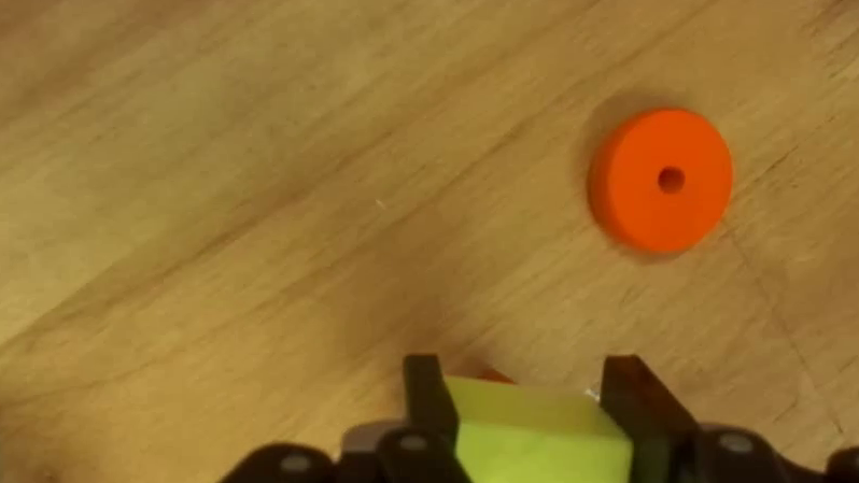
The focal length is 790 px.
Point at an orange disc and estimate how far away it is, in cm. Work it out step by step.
Position in the image: (664, 169)
Edges: (610, 233), (714, 129)
Size in the image = √((714 - 610)² + (233 - 129)²) = 147 px
Physical size ≈ 3.7 cm
Depth = focal length · physical size / size in the image = 790 · 3.7 / 147 = 19.9 cm
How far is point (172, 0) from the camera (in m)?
0.181
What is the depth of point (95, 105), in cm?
18.0
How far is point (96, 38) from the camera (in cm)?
17.8
